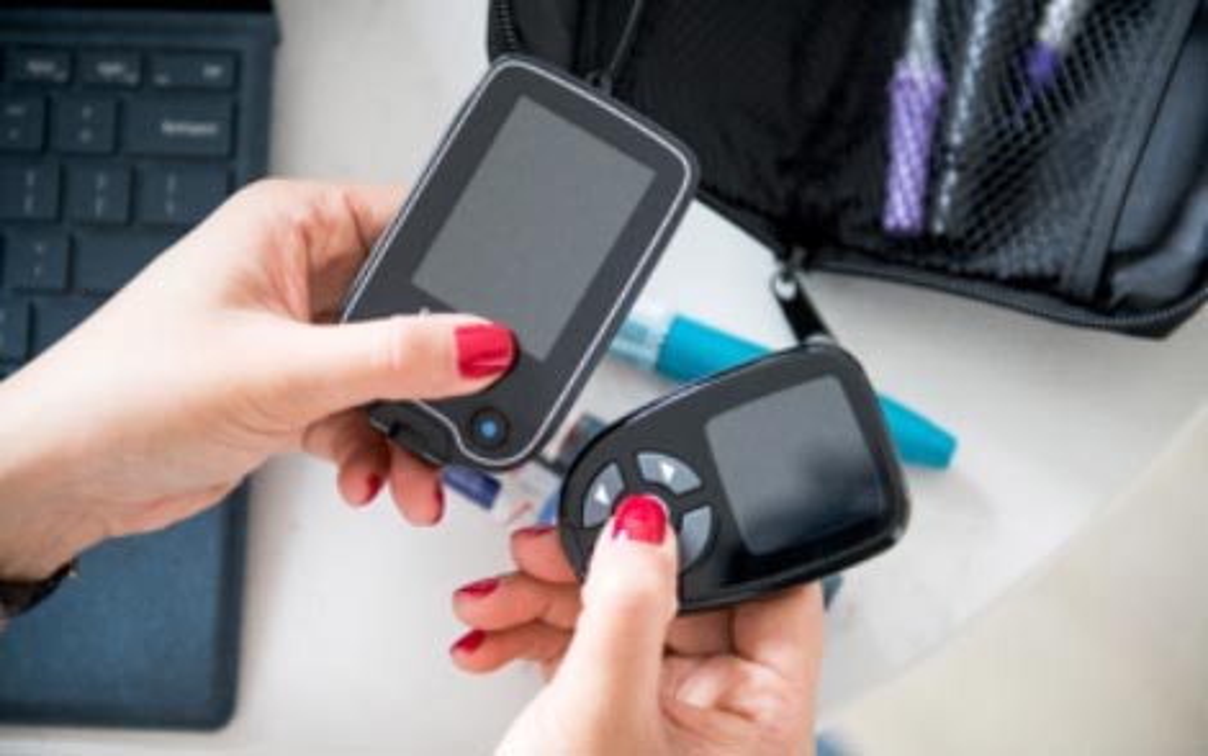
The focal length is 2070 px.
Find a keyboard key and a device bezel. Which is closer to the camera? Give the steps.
Keyboard key: at (178, 129), depth ~ 57.2 cm
Device bezel: at (600, 294), depth ~ 51.1 cm
Compare the depths: 51.1 < 57.2
Answer: device bezel
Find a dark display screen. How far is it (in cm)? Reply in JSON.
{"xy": [533, 225], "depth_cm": 51.7}
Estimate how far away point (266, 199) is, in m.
0.543
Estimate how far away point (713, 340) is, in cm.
57.7
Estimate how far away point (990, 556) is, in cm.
57.8
